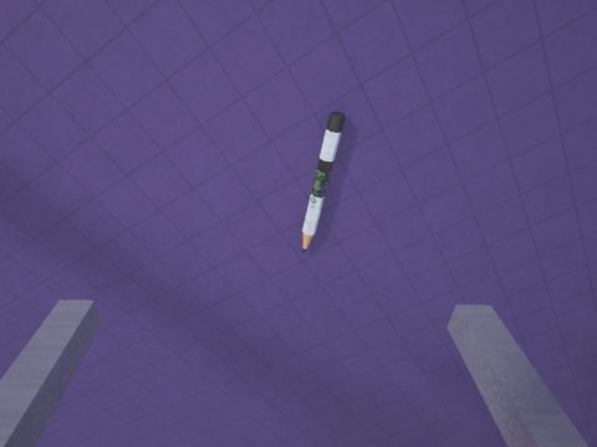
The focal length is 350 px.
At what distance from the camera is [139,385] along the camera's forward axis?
0.968 ft

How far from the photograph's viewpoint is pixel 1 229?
0.205m

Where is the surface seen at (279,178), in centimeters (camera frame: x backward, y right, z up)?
(-20.0, -1.2, 2.6)

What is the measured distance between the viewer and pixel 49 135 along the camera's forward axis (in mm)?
178

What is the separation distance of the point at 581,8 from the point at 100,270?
11.69 inches

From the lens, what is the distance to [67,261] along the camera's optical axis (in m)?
0.221

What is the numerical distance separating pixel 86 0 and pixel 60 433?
384 mm

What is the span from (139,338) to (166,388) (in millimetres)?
65

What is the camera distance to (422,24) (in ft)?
0.538

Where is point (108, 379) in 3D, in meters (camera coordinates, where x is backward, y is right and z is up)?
(-0.288, -0.164, -0.134)

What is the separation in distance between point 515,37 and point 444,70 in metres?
0.033

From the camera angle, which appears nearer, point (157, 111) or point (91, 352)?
point (157, 111)

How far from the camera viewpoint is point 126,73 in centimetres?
16.5

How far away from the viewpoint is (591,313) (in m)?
0.275

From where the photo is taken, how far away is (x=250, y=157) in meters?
0.192

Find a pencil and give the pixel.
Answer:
(322, 174)

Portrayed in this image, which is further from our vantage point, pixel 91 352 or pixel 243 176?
pixel 91 352

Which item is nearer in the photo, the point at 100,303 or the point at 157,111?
the point at 157,111
